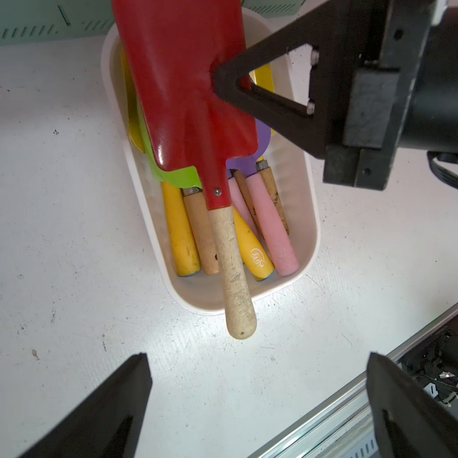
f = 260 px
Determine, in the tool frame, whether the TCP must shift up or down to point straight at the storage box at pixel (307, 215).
Down.
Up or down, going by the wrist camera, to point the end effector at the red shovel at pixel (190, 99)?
Up.
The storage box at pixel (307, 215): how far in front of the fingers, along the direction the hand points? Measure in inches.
~7.5 in.
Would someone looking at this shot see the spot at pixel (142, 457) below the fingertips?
Yes.
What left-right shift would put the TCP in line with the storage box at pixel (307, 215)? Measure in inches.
2.2 in to the right.
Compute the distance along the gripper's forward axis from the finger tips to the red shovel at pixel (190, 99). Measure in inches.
~4.3 in.
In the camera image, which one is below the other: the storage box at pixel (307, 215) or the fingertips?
The fingertips.
